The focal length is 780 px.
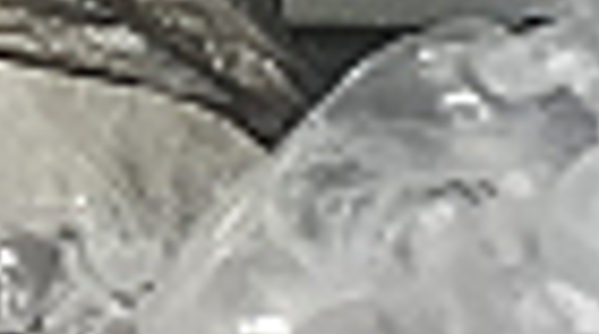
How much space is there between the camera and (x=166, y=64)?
4.93 inches

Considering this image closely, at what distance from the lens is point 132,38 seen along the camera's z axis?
0.423 ft

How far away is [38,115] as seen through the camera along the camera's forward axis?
148 millimetres

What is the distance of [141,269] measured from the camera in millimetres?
159

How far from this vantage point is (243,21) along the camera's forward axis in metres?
0.124

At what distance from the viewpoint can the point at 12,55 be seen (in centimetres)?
12.5

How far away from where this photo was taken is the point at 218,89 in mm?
125

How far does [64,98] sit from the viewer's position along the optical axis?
0.487ft

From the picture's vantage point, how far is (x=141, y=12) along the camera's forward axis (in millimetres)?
129

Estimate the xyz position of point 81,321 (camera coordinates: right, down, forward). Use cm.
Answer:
(-4.5, 3.2, 15.9)
